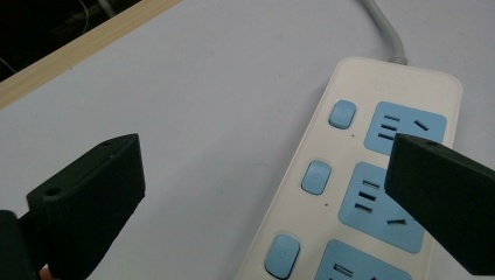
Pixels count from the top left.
Operator: What does the small blue switch located at (344, 109) measure across?
Robot: 1.2 cm
Operator: Next, the distance between the power strip located at (337, 235) and the small blue switch located at (344, 109).
Robot: 7.1 cm
